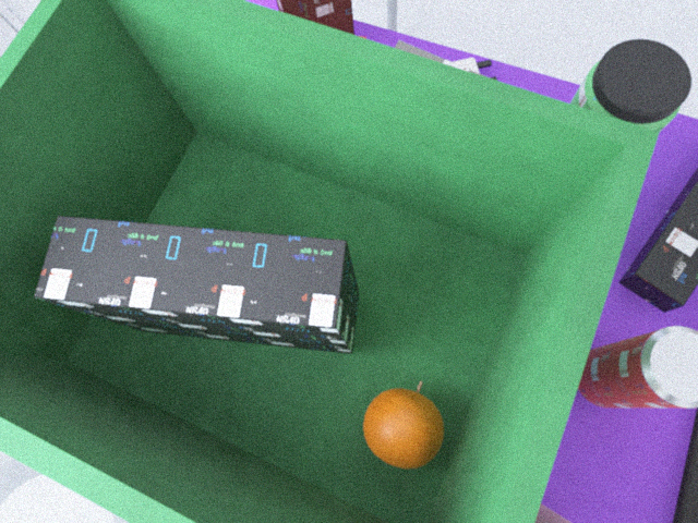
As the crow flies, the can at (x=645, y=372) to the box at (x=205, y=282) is 11.7 in.
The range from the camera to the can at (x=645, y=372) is 13.1 in.
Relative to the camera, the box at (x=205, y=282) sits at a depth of 13.2 in.
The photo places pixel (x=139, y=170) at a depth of 19.2 in.
